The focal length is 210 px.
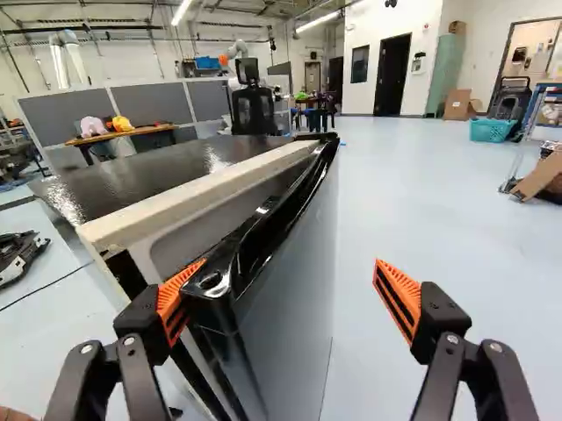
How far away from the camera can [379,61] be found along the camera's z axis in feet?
19.548

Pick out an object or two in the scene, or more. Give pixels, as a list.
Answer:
- door (290,307)

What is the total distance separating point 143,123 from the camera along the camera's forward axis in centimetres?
255.4

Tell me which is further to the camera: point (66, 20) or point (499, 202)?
point (66, 20)

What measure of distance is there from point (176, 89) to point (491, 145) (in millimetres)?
4690

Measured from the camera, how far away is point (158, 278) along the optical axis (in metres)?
0.231

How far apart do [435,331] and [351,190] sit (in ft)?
6.948

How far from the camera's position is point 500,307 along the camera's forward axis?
3.047 ft

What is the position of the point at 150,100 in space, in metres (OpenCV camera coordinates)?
(-1.699, -1.448, 2.517)

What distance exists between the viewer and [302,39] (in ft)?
23.140

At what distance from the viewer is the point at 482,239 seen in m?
1.340

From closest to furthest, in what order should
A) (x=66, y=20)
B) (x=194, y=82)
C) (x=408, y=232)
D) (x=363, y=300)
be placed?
(x=363, y=300)
(x=408, y=232)
(x=194, y=82)
(x=66, y=20)

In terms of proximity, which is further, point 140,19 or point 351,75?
point 351,75

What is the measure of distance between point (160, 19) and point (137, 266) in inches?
317.73

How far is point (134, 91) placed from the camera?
2.387m

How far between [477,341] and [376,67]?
7462 mm

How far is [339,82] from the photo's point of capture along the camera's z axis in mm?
7311

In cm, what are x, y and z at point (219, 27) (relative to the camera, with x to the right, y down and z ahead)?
(-210.7, -568.3, 608.8)
